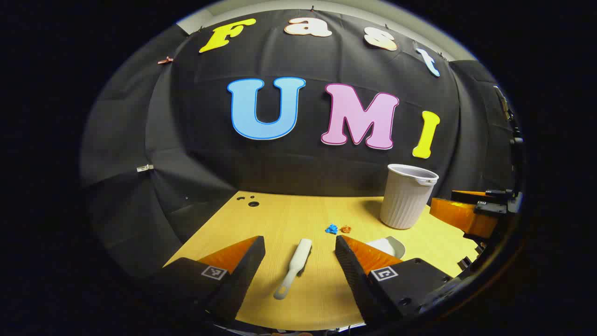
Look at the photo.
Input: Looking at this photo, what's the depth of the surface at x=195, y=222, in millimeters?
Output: 499 millimeters
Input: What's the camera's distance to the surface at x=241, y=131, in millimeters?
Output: 612 millimeters
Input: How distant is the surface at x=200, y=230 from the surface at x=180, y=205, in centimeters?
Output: 29.6 centimeters
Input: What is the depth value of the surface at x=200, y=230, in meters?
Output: 0.408 meters
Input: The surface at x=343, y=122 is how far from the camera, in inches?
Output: 23.5 inches
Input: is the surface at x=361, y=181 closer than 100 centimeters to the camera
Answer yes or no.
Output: Yes
